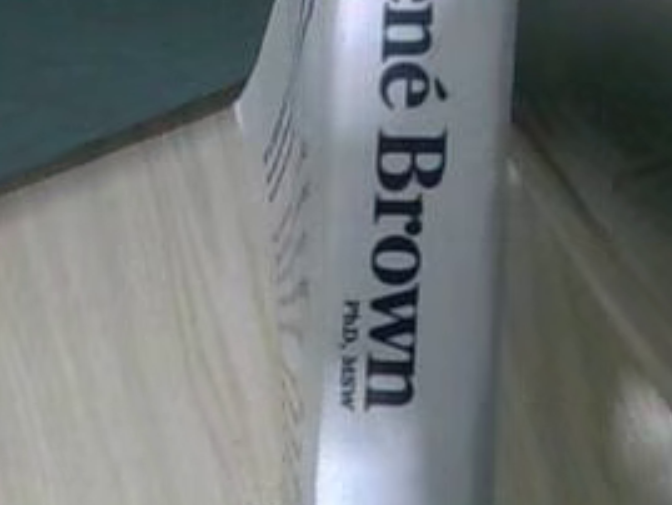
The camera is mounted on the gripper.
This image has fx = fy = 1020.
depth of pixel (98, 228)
Looks like 49.5 centimetres.
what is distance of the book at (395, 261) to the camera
Its depth is about 6.8 centimetres.
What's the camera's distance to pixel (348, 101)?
6.9 centimetres from the camera.
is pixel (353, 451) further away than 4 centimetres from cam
Yes.
